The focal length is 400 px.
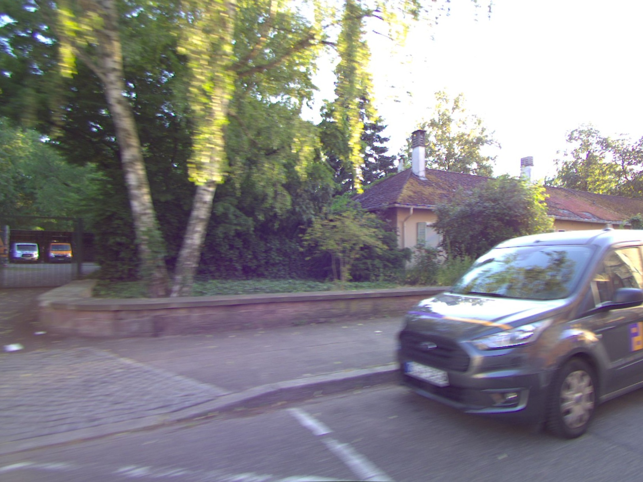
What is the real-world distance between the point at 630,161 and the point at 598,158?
118 inches

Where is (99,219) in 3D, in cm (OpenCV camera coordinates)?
(-652, -60, 1217)

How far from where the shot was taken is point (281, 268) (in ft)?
49.2

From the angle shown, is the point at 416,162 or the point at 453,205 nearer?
the point at 453,205

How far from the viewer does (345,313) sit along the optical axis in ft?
25.3

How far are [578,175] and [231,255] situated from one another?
45.7 meters

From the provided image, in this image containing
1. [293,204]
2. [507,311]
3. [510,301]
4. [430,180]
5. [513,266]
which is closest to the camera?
[507,311]

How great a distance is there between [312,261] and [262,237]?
7.20 feet

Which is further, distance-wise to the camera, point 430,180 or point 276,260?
point 430,180

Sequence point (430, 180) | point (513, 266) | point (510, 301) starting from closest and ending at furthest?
point (510, 301)
point (513, 266)
point (430, 180)

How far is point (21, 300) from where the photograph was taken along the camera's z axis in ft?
30.9

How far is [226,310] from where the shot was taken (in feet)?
22.1

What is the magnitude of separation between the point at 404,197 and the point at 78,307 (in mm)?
13964

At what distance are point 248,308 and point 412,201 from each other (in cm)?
1214

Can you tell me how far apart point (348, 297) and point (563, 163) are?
4791 cm

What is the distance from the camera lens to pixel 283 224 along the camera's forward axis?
1626 cm

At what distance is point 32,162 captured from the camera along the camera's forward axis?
3398 centimetres

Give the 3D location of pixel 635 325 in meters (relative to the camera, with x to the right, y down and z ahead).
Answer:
(3.10, 0.81, 3.70)

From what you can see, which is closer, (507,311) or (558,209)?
(507,311)

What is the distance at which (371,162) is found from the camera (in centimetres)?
3015

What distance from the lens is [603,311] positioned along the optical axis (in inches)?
142

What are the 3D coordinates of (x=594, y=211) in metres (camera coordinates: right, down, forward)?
(18.14, -1.90, 25.12)

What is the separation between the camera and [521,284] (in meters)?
5.21
